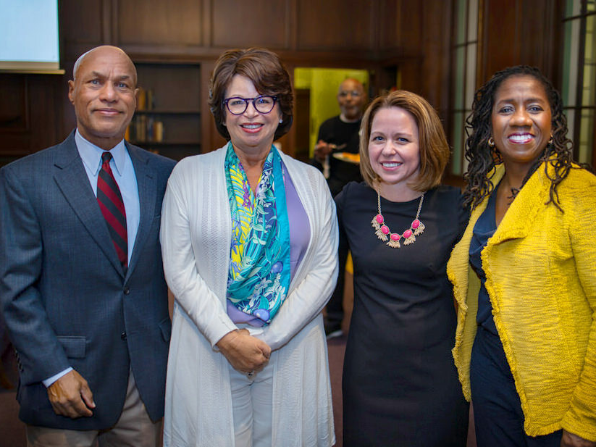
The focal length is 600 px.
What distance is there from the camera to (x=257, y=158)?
1911mm

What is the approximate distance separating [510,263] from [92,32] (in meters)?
6.44

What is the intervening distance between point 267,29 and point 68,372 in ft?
20.0

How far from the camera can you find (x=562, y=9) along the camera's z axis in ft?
15.7

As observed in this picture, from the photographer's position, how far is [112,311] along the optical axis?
177 cm

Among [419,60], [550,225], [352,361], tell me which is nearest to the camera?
[550,225]

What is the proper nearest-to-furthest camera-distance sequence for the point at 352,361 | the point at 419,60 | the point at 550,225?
the point at 550,225
the point at 352,361
the point at 419,60

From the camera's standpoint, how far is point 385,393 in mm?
1874

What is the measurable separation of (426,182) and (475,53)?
445 centimetres

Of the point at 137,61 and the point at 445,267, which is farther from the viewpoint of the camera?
the point at 137,61

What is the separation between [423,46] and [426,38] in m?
0.11

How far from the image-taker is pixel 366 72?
305 inches

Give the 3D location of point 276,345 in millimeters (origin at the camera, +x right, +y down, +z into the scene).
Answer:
(-61, 357, 1775)

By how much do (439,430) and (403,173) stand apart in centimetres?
80

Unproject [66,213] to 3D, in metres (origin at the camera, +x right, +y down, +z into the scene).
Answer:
(-0.65, -0.03, 1.71)

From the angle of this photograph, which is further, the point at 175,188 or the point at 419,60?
the point at 419,60

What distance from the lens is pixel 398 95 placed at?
1.86 m

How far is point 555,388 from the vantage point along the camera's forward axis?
1606 millimetres

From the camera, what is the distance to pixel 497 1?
5.39 m

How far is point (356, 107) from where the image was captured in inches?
184

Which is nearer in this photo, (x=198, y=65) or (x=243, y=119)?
(x=243, y=119)

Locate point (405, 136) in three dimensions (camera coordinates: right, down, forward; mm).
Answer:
(330, -266, 1842)

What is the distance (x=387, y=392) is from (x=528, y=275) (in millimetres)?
581
